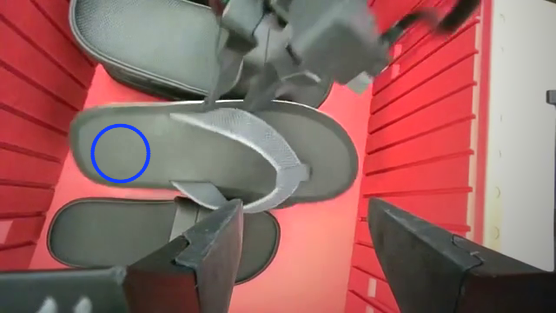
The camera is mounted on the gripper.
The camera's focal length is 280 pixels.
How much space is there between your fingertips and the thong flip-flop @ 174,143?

approx 0.208 m

